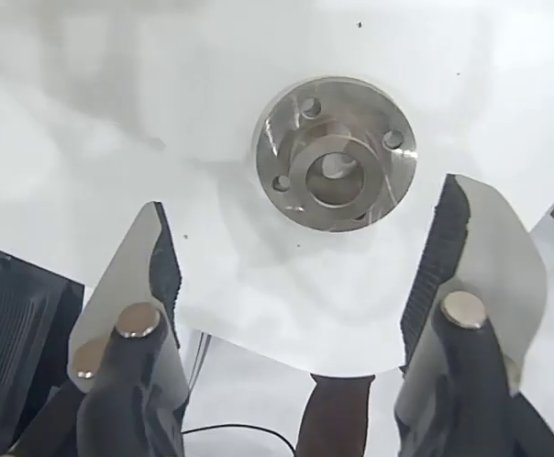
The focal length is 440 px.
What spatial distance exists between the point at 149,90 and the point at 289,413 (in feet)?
3.51

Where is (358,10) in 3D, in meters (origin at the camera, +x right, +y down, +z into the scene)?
(0.024, -0.068, 0.134)

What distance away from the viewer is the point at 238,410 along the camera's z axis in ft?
3.64

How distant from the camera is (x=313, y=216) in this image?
0.506ft

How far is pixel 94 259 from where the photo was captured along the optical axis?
198 mm

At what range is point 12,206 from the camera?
0.19 meters

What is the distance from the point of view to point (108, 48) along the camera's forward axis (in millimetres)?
151

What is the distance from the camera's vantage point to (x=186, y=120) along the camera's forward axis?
0.16m

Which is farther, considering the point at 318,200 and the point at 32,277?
the point at 32,277

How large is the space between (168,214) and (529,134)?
14.0 cm

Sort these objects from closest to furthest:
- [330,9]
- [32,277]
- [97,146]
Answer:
[330,9]
[97,146]
[32,277]

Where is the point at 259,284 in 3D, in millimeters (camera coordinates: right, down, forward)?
(-10, 25, 193)

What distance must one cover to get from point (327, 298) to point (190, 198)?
0.07 metres

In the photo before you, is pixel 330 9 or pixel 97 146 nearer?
pixel 330 9

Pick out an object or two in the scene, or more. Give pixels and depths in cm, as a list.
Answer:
- round metal flange (335, 165): 14.5 cm

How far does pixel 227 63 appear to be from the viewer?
148mm

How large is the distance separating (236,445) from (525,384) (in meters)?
0.76

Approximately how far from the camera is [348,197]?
14.4 cm
